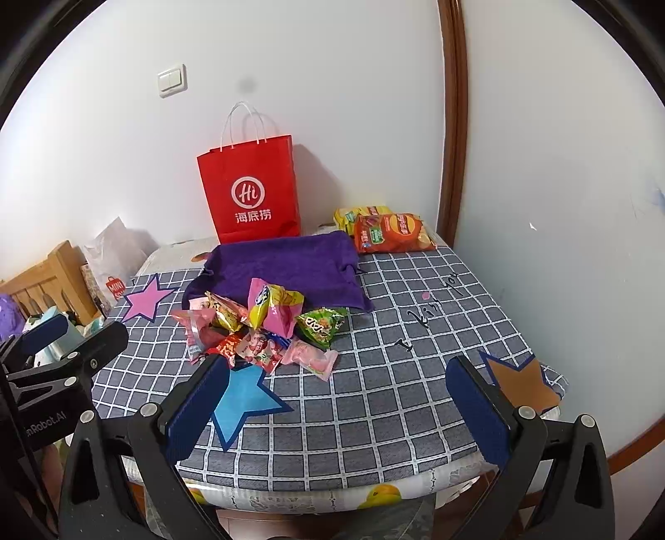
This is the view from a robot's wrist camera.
- So how far away from us is the spot at pixel (547, 205) in this picture, in centimetres? A rough figure will do. Number only.
= 38
- Distance from camera to the spot at pixel (141, 140): does it exceed 120 cm?
= No.
- Which one is closer up, the spot at pixel (346, 380) or the spot at pixel (541, 289)?
= spot at pixel (346, 380)
- When you look at this picture and think about how far things are from the camera, which would you say is nearer, the spot at pixel (151, 374) or the spot at pixel (456, 92)?
= spot at pixel (151, 374)
- What's the distance to the spot at pixel (346, 200) from the camera position, in centimetres? A rough figure will do. Number only.
= 75
- Between the spot at pixel (141, 140) and the spot at pixel (547, 205), what's the distance, in centimetres? A rough figure will do. Number only.
= 107
